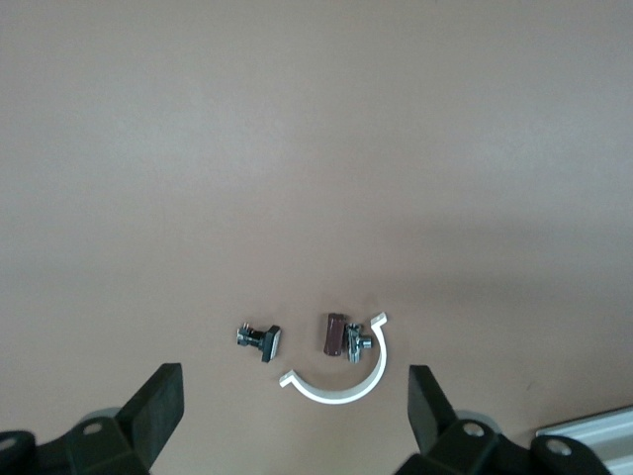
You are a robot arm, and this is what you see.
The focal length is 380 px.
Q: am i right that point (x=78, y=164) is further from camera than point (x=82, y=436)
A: Yes.
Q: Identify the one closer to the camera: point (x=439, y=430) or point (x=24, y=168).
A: Point (x=439, y=430).
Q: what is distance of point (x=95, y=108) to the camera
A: Approx. 56.6cm.
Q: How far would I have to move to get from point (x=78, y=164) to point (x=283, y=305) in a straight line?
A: Approx. 38.0cm.
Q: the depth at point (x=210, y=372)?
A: Approx. 62.8cm.
